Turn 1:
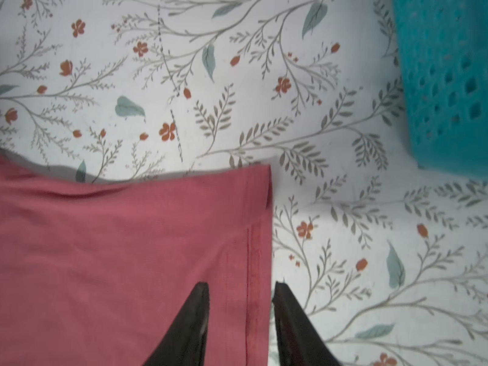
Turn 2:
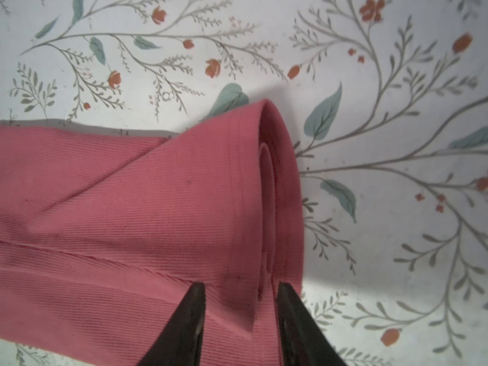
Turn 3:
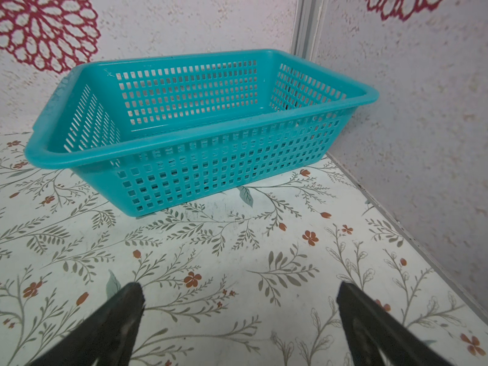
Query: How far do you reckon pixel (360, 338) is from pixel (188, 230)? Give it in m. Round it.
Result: I'd say 0.18 m.
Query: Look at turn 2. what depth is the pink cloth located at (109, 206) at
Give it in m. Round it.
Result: 0.13 m, roughly.
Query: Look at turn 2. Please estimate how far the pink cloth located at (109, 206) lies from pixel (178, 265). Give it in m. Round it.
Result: Just about 0.06 m.
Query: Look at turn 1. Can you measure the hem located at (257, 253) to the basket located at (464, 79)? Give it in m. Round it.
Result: roughly 0.15 m
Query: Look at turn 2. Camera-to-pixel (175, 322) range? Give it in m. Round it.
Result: 0.07 m or so.
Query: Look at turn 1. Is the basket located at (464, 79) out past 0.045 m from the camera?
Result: yep
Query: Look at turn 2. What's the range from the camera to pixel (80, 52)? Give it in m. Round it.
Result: It's roughly 0.16 m from the lens.
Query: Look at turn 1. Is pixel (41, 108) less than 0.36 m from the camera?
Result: yep
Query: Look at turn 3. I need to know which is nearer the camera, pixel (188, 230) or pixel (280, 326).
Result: Pixel (280, 326) is closer.
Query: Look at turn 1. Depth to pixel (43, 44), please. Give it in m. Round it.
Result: Close to 0.20 m.
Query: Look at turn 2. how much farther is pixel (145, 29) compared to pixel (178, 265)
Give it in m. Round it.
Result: Around 0.02 m, I think.
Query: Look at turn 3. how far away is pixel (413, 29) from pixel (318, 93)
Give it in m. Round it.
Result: I'd say 0.12 m.
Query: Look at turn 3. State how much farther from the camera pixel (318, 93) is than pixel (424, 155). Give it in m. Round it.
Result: 0.06 m more distance.
